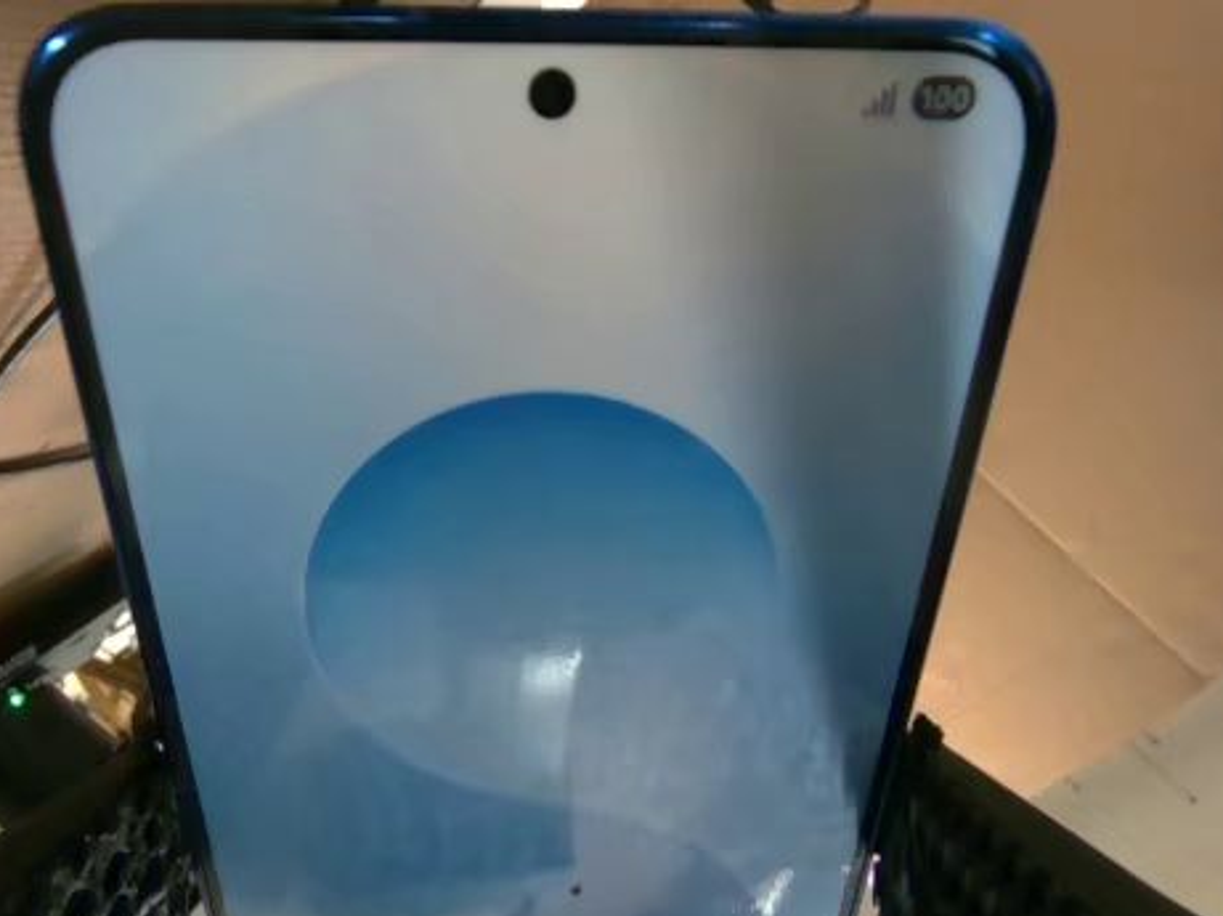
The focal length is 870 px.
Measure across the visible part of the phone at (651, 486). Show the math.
Physical size ≈ 7.6 cm
Opposite edges: (101, 478), (964, 491)
Size in the image = √((964 − 101)² + (491 − 478)²) = 863 px
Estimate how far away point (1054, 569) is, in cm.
78.3
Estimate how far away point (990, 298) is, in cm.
7.0
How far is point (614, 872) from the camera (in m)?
0.095
